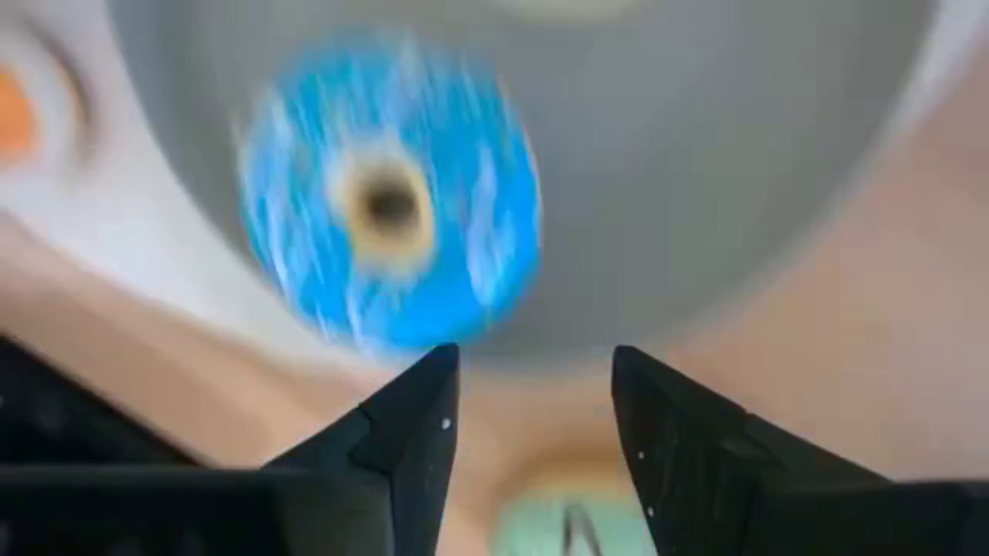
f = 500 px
horizontal and vertical gripper correction for the blue-iced donut near (387, 209): 39 mm left, 27 mm up
the grey plate near (727, 139) fingertip range: 80 mm
fingertip plane to the blue-iced donut near (387, 209): 30 mm
